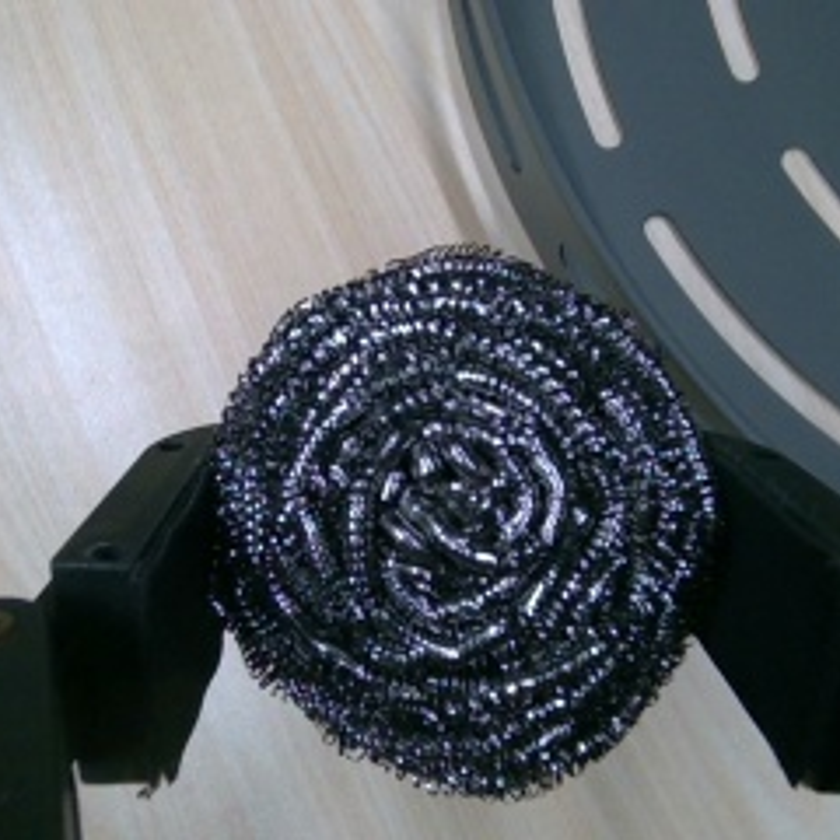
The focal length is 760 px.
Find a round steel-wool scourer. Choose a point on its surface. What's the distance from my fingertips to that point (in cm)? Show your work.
Where the fingertips would meet: at (440, 463), depth ≈ 11.2 cm
Round steel-wool scourer: at (467, 477), depth ≈ 7.9 cm
Forward = object depth − fingertip depth = 7.9 − 11.2 = -3.3 cm
Right of the fingertips ≈ 0.0 cm
Down from the fingertips ≈ 0.0 cm
Total distance = √(forward² + right² + down²) = √((-3.3)² + 0.0² + 0.0²) = 3.3 cm
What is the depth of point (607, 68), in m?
0.200
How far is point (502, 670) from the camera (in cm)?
7.9
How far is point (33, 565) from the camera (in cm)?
20.0
